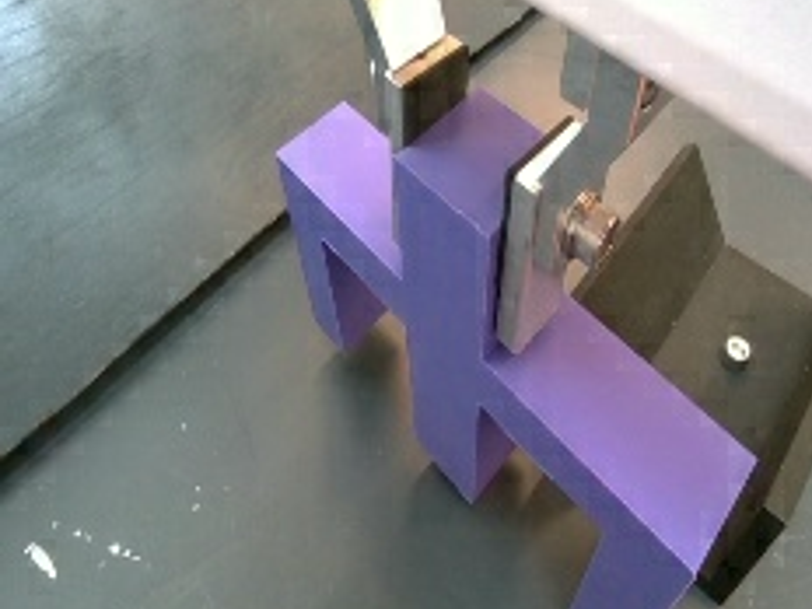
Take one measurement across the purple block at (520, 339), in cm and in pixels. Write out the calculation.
True size: about 16.6 cm
Edge pixels: (332, 113), (701, 557)
Size in pixels = sqrt((701 - 332)^2 + (557 - 113)^2) = 577 px
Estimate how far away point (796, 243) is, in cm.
26.5
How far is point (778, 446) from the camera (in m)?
0.184
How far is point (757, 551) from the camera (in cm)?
16.2
